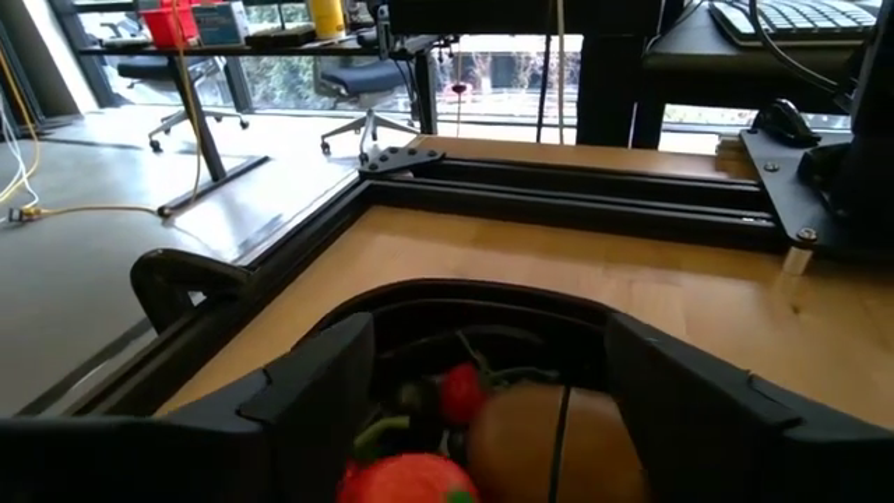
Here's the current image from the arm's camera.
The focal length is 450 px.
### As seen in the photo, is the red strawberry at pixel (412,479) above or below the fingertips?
below

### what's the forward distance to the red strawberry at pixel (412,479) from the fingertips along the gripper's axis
1.3 centimetres

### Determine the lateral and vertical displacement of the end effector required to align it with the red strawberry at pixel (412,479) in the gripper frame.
left by 2.2 centimetres, down by 6.0 centimetres

